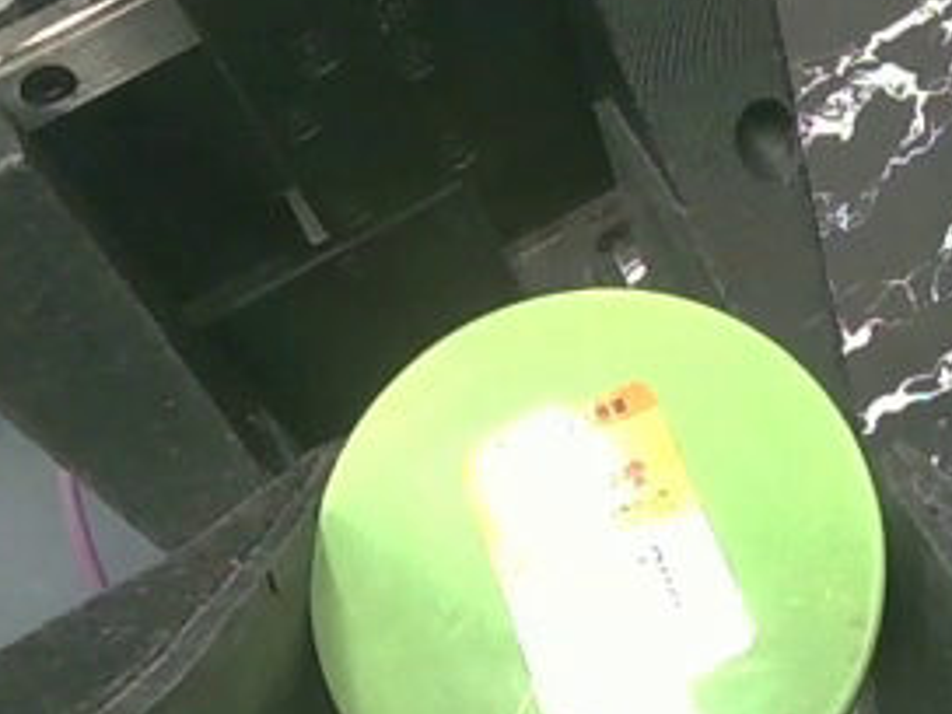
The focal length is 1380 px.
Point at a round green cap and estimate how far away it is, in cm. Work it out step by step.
Location: (603, 579)
Edges: (316, 579), (880, 579)
Apparent size = 880 - 316 = 564 px
Real size: about 4.8 cm
Distance = focal length * real size / apparent size = 1380 * 4.8 / 564 = 11.7 cm
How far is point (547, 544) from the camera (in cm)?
11.6
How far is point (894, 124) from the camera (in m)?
0.608
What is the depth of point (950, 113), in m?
0.597
